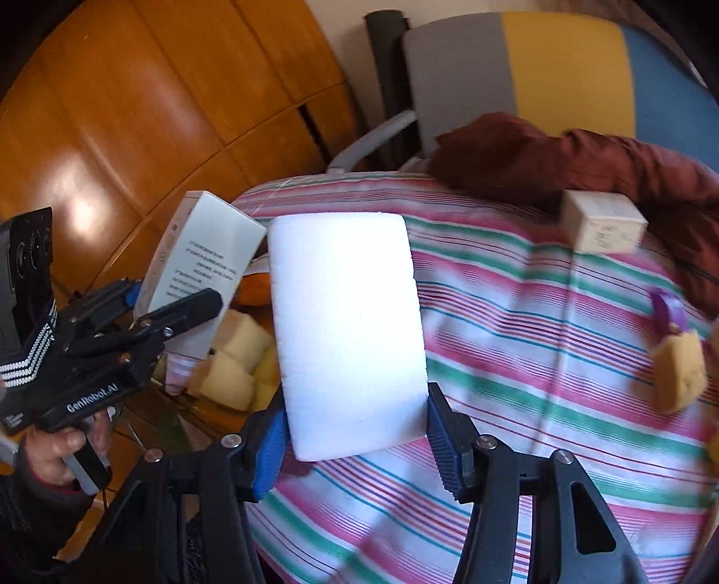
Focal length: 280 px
width across the white foam block ... 56 mm
